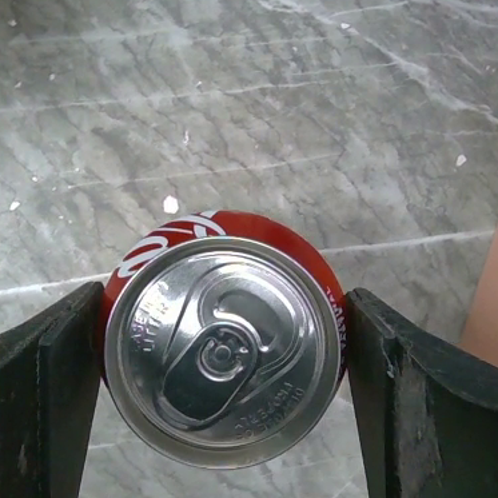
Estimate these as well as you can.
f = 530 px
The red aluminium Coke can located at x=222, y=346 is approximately 6 centimeters in width.
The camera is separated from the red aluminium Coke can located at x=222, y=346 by 12 centimeters.
